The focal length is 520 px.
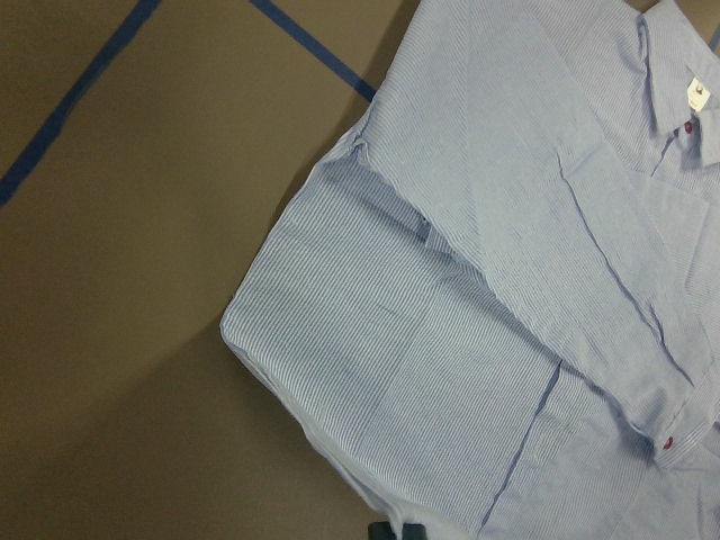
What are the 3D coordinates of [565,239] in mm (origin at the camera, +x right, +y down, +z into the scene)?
(174, -29, 444)

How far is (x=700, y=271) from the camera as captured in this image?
1.648ft

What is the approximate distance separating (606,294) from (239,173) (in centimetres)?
32.9

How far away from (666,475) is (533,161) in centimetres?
32.4

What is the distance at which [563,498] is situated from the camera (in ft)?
1.473

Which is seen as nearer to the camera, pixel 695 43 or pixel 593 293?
pixel 593 293

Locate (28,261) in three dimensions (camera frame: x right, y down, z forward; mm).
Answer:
(-192, -7, 303)

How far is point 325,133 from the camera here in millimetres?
368

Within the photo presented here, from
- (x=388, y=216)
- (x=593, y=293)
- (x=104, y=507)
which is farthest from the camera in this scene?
(x=593, y=293)

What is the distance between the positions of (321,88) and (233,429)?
240 millimetres

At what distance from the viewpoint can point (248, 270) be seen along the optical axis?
1.141ft

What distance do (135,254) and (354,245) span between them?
0.145 meters

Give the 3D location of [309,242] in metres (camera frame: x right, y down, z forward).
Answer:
(-0.035, -0.021, 0.364)

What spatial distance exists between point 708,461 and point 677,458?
0.054 m

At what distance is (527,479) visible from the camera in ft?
1.430

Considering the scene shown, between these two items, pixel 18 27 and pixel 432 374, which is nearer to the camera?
pixel 18 27

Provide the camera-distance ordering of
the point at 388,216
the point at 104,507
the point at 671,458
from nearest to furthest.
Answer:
the point at 104,507
the point at 388,216
the point at 671,458

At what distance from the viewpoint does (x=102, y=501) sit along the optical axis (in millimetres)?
320

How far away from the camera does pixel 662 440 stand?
48.1 cm

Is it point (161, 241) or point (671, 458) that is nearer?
point (161, 241)

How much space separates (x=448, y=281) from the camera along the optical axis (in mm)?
404

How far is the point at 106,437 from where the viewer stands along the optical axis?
320mm

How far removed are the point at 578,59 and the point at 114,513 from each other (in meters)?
0.492
